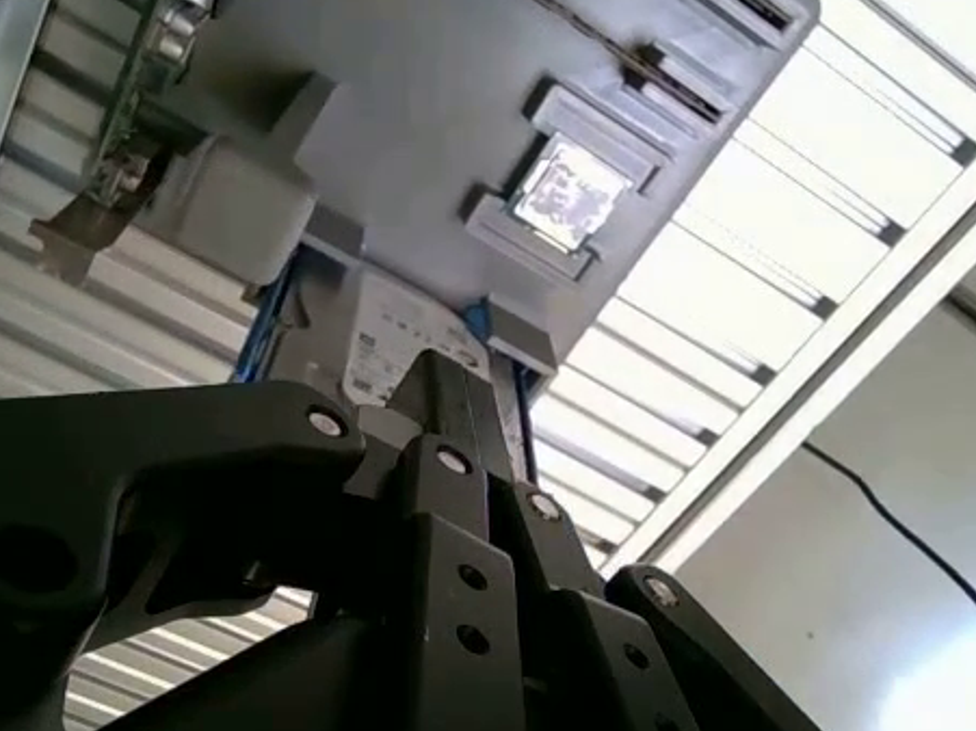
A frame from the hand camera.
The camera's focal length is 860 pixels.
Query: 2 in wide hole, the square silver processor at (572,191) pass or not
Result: Yes.
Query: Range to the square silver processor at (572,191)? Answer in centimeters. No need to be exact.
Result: It's roughly 33 cm from the lens.
